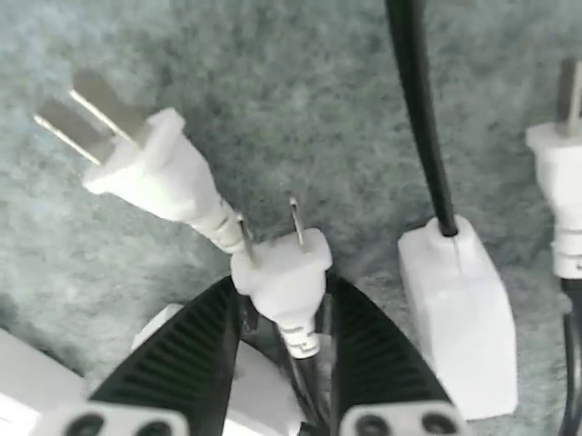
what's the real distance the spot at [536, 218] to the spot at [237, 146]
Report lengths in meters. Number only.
0.082

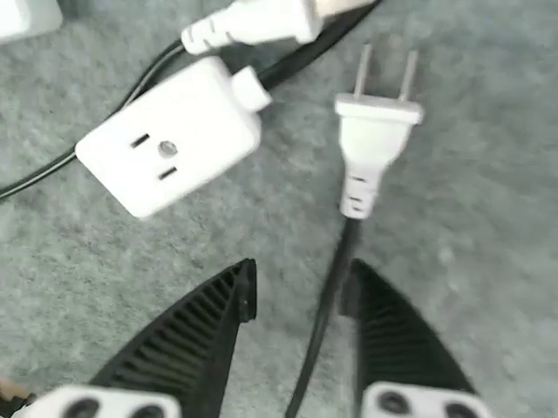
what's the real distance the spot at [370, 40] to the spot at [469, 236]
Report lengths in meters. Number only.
0.081

